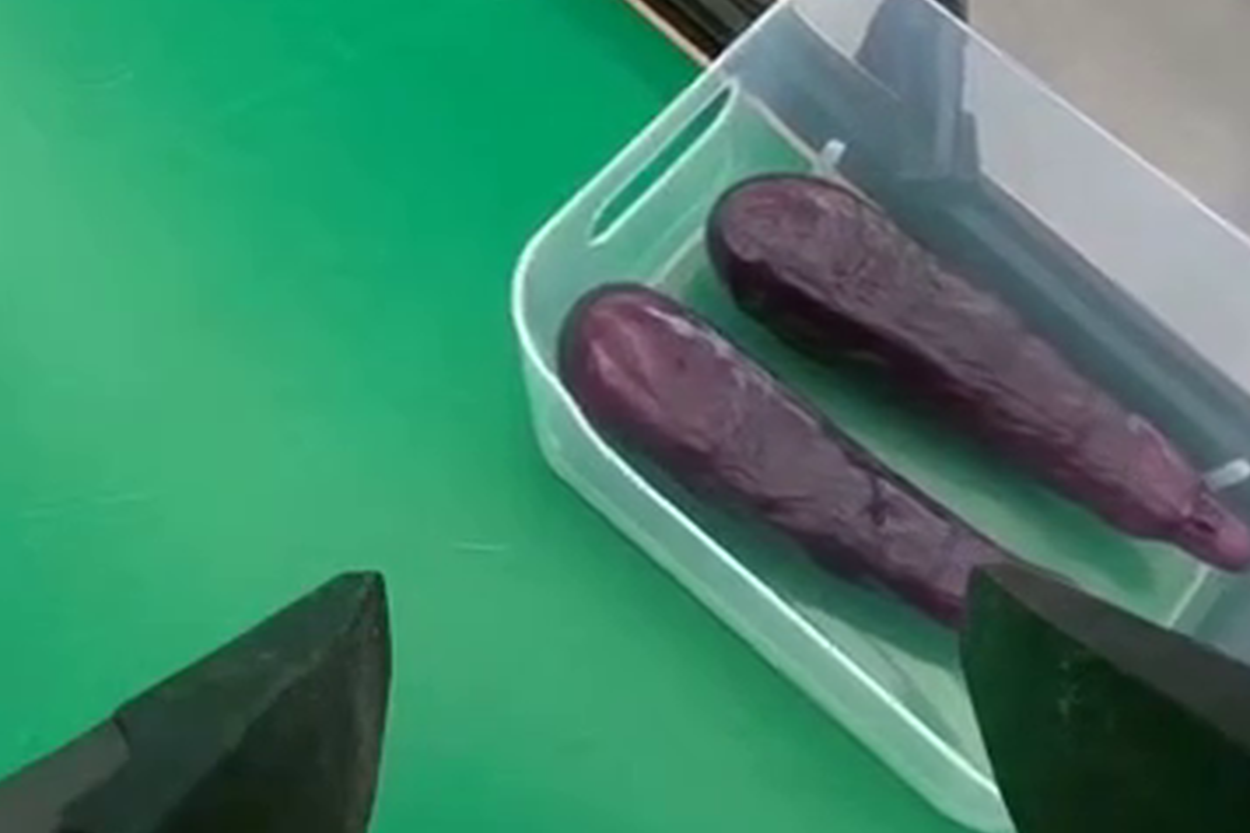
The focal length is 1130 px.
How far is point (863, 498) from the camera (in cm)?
28.1
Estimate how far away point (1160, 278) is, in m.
0.291
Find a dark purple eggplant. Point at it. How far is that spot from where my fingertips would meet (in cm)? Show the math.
Where the fingertips would meet: at (660, 631), depth ≈ 10.9 cm
Dark purple eggplant: at (828, 274), depth ≈ 29.9 cm
Ahead = object depth - fingertip depth = 29.9 - 10.9 = 19.0 cm
Right of the fingertips ≈ 6.3 cm
Down from the fingertips ≈ -6.2 cm
Total distance = √(ahead² + right² + down²) = √(19.0² + 6.3² + (-6.2)²) = 21.0 cm
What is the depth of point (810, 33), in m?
0.291
